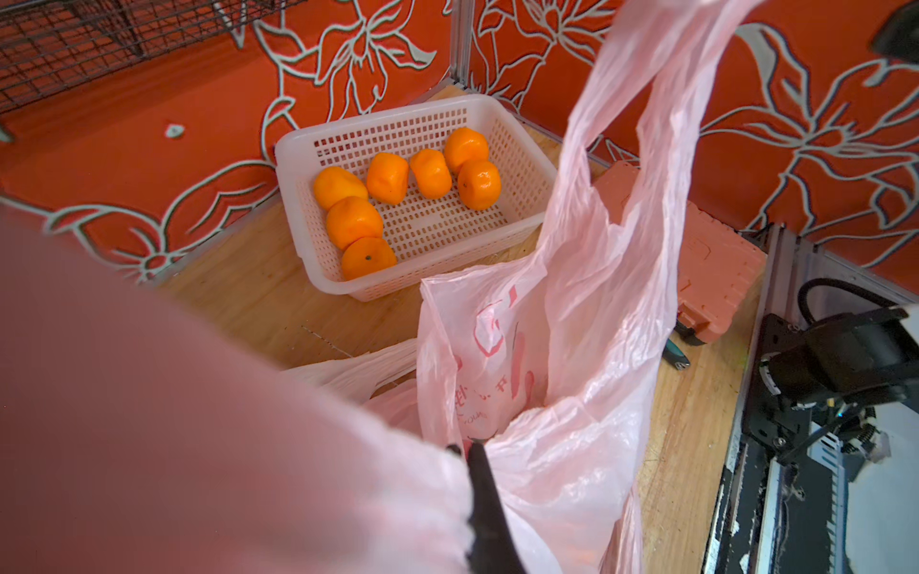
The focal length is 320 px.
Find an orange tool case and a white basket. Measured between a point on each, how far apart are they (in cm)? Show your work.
Orange tool case: pixel (722, 261), depth ≈ 47.4 cm
White basket: pixel (438, 236), depth ≈ 51.4 cm
Offset in the image plane ≈ 42.4 cm
Depth offset = 51.4 - 47.4 = 4.0 cm
Straight-line distance = √(offset in the image plane² + depth offset²) = √(42.4² + 4.0²) = 42.6 cm
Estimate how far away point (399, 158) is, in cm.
49.2
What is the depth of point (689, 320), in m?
0.435
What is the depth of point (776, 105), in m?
0.512
